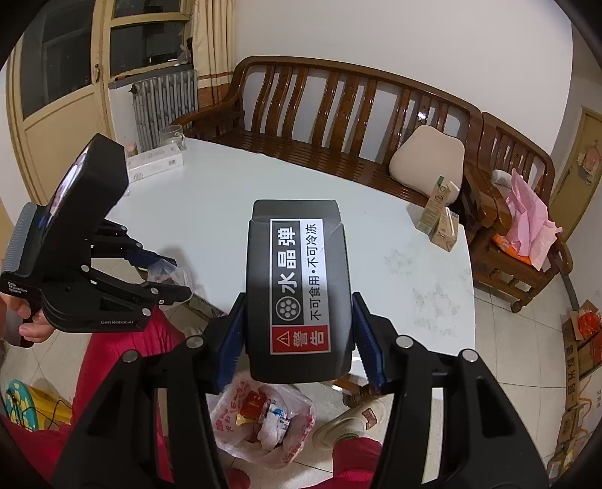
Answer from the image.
What's the grasp width for the black box @ (300, 338)? Tell me briefly.
Looks like 46mm.
closer to camera: the beige cushion @ (429, 153) or the black box @ (300, 338)? Tell me briefly.
The nearer one is the black box.
Please tell me the depth of the bag @ (293, 437) as seen from the camera. Tell me briefly.
Its depth is about 452mm.
